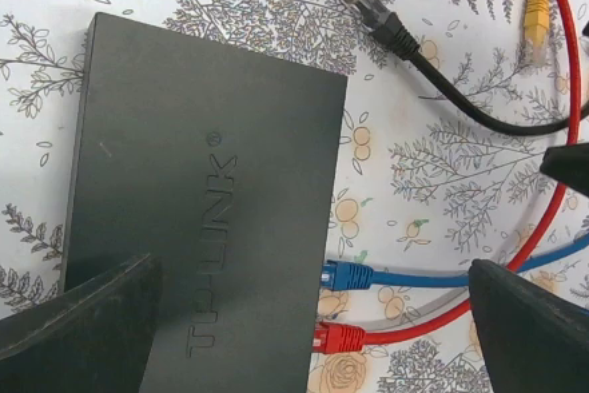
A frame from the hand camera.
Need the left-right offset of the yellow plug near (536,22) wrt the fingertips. Roughly 0.122 metres right for the yellow plug near (536,22).
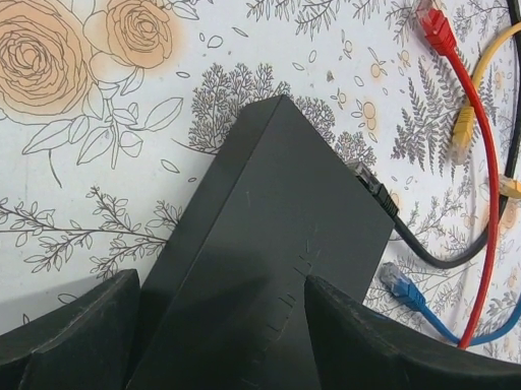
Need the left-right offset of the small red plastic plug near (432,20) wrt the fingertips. Roughly 0.126 metres right for the small red plastic plug near (432,20).
